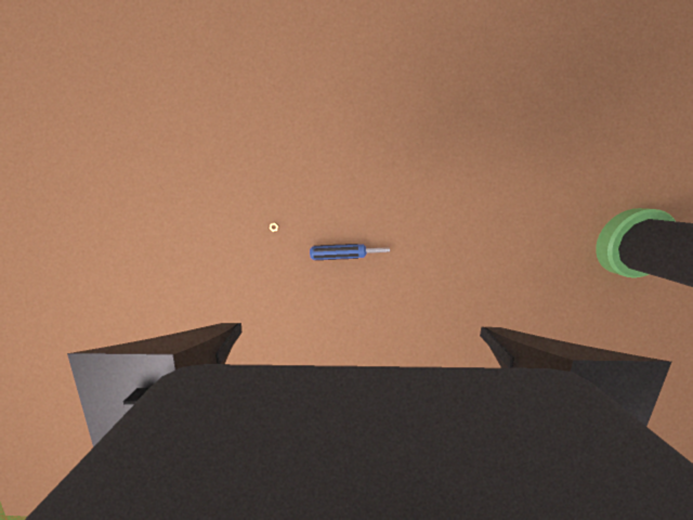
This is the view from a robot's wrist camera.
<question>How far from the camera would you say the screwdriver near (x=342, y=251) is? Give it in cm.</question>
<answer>35.0</answer>
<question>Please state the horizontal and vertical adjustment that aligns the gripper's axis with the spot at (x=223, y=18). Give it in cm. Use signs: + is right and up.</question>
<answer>(-13.9, 24.0)</answer>
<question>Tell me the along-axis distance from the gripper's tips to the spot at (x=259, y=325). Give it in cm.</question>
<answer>24.6</answer>
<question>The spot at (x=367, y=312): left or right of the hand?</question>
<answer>right</answer>
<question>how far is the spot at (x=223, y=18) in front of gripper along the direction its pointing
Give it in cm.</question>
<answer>25.1</answer>
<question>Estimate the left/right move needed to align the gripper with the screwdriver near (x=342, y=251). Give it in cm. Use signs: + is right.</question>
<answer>-0.9</answer>
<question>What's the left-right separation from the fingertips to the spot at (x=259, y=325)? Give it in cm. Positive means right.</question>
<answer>-13.0</answer>
